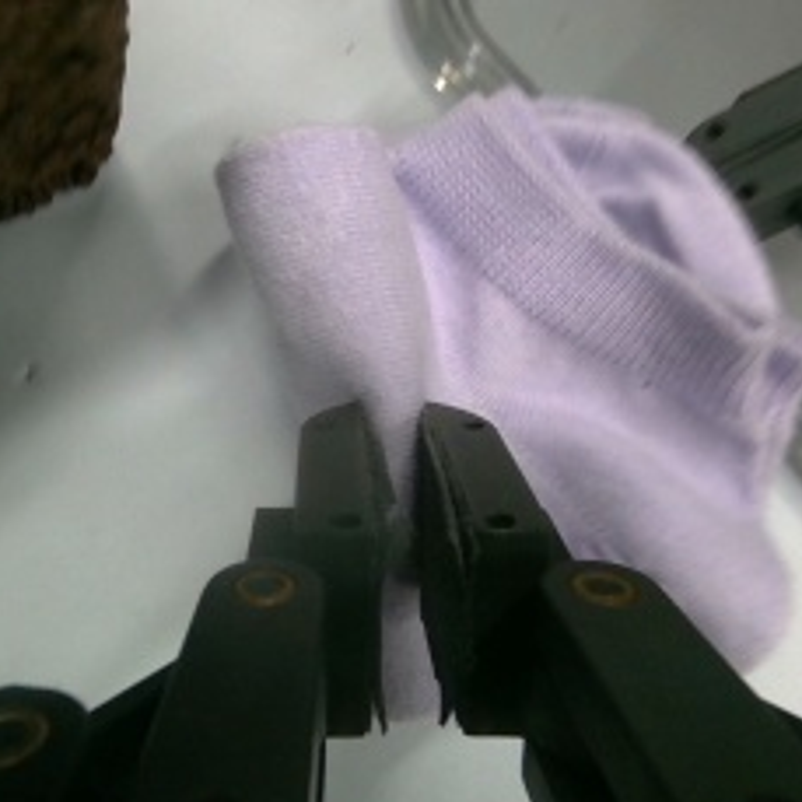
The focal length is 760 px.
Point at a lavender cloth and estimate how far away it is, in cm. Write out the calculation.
Pixel: (506, 264)
Endpoints: (232, 158), (787, 442)
Span in pixels = √((787 − 232)² + (442 − 158)²) = 623 px
Actual span ≈ 8.4 cm
Depth = focal length × actual span / span in pixels = 760 × 8.4 / 623 = 10.2 cm
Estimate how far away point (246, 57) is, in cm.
14.2
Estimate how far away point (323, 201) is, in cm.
9.2
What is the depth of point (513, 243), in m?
0.107
